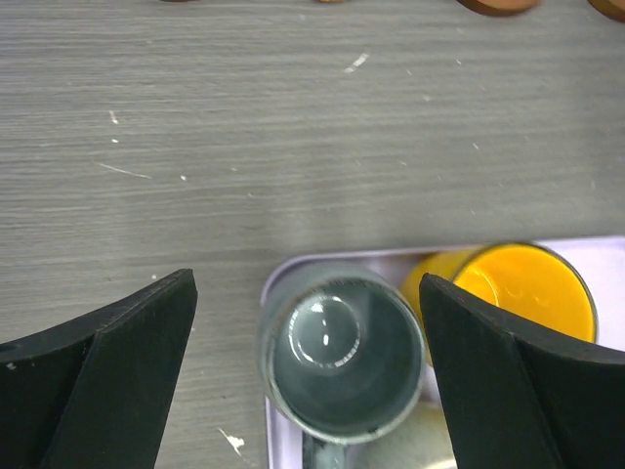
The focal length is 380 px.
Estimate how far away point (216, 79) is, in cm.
28.5
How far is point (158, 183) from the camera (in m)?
0.273
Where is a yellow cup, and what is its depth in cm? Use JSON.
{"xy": [523, 278], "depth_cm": 23.9}
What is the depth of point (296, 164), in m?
0.284
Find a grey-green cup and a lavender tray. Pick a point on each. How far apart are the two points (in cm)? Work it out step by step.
Grey-green cup: pixel (342, 349), depth ~ 26.4 cm
Lavender tray: pixel (598, 258), depth ~ 29.8 cm
Offset across the image ~ 21.3 cm
Depth offset = 29.8 - 26.4 = 3.4 cm
Total distance = sqrt(offset across the image**2 + depth offset**2) = sqrt(21.3**2 + 3.4**2) = 21.6 cm
